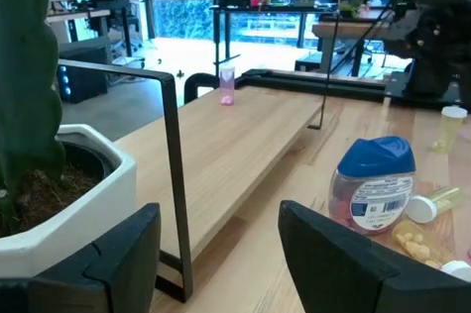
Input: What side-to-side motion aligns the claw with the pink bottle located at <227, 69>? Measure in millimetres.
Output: 49 mm to the right
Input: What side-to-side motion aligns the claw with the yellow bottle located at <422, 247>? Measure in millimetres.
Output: 198 mm to the right
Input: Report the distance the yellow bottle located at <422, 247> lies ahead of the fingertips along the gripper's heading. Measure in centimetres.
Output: about 14.5 cm
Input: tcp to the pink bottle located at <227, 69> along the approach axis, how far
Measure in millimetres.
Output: about 443 mm
